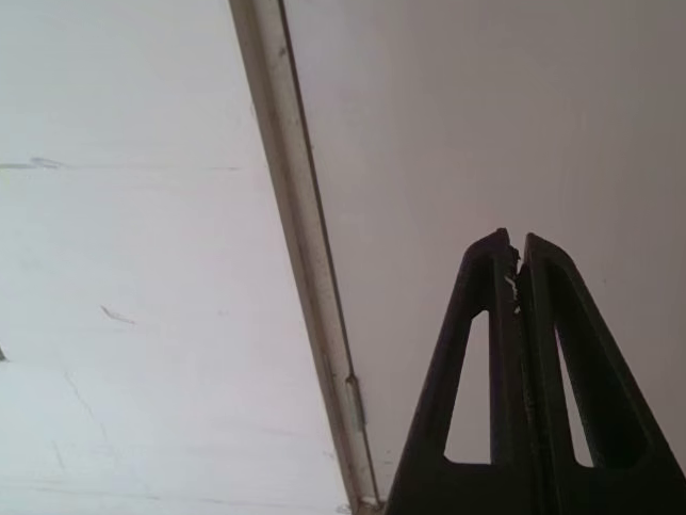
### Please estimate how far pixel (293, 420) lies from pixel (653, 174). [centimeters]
53.7 cm

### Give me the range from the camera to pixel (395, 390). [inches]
34.5 in

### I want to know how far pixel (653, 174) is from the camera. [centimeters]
61.5 cm

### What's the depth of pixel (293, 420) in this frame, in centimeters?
90.1 cm

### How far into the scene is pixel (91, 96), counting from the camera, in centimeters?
65.5 cm

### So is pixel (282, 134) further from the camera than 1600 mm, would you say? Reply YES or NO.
NO

